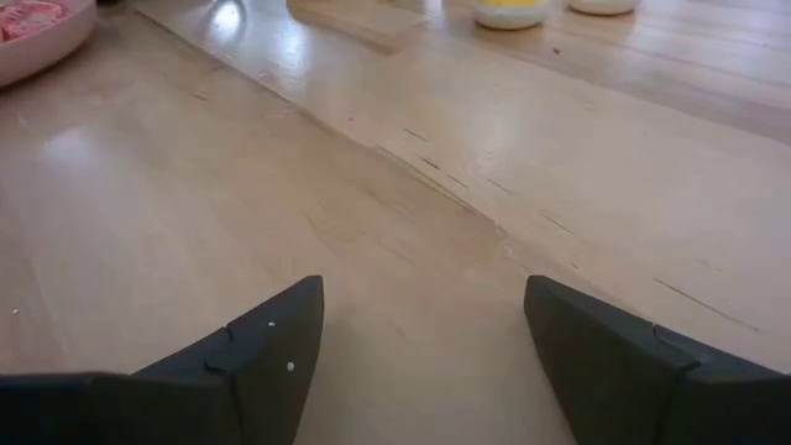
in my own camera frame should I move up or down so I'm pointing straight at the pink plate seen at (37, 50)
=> up
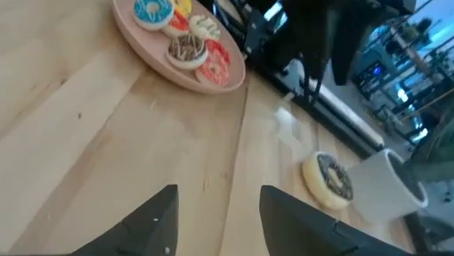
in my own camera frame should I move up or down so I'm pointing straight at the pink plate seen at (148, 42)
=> up
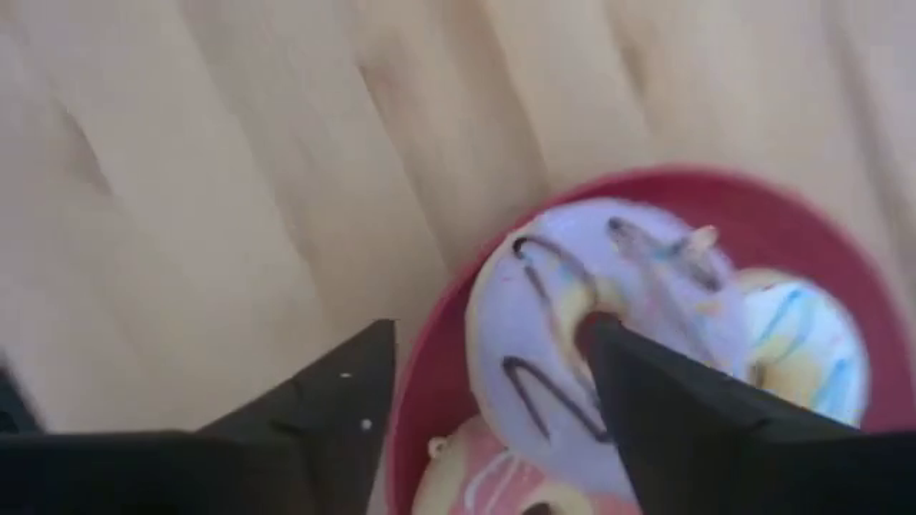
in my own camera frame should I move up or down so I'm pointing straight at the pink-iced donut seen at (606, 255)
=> up
